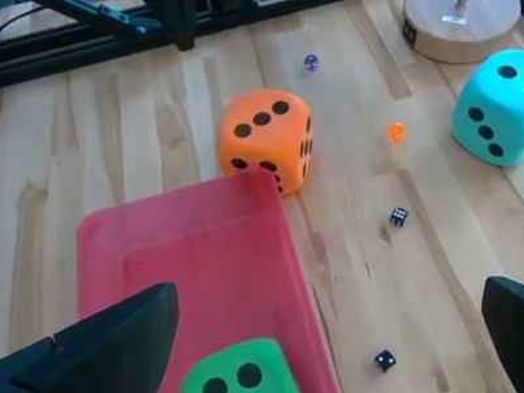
**If the orange die located at <267, 132> and the teal die located at <518, 89> swapped places, which way would the teal die located at <518, 89> have to move across the image, right or left? Format: JSON**
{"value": "left"}

**If a robot told to pick up whichever of the orange die located at <267, 132> or the teal die located at <518, 89> is on the right grabbed the wrong one, which did it grab? Format: JSON**
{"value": "the orange die"}

